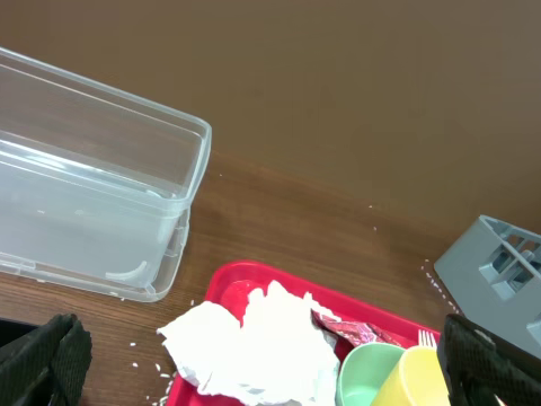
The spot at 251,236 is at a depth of 44.4 centimeters.
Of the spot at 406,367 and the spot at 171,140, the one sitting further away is the spot at 171,140.
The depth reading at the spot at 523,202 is 69.7 centimeters.
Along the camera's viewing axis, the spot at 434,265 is 56.5 centimeters out.
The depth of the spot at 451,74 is 56.9 centimeters.
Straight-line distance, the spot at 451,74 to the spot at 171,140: 44.1 centimeters.
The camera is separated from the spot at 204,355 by 26.7 centimeters.
